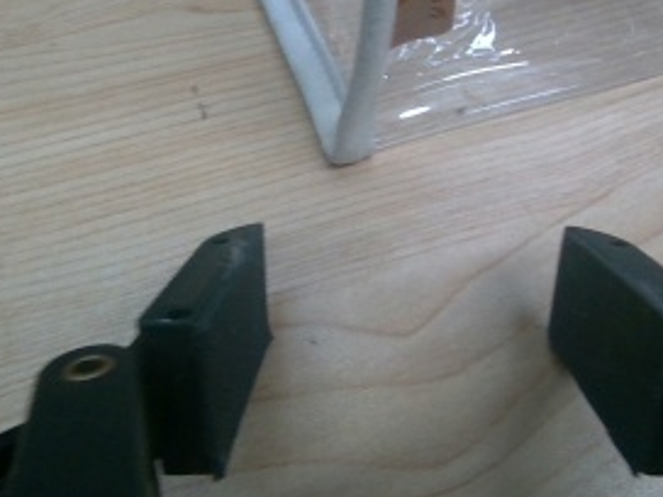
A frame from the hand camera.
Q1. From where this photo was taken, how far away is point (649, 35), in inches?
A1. about 5.6 inches

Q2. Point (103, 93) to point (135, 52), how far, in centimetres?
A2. about 1.6 centimetres

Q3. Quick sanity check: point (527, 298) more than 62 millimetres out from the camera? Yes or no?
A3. yes

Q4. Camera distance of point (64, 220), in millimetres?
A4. about 127 millimetres

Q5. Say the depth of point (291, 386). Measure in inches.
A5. about 4.2 inches

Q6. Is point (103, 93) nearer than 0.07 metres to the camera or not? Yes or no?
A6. no

